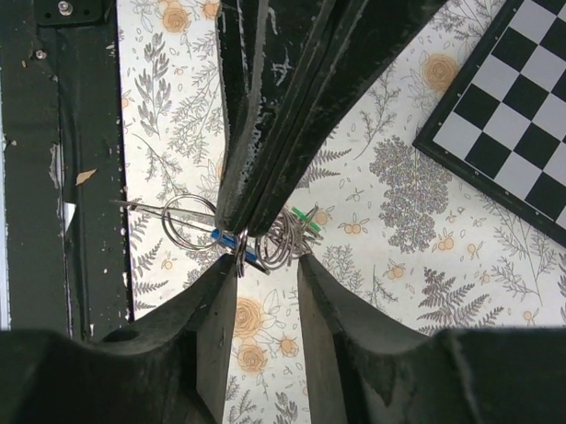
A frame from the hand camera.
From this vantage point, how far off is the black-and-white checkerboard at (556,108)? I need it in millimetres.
403

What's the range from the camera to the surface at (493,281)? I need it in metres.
0.411

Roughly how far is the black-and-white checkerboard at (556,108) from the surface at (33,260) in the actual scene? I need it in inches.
21.5

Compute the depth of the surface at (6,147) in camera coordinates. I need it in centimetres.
39.5

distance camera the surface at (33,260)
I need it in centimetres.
39.0

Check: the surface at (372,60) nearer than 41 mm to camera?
no

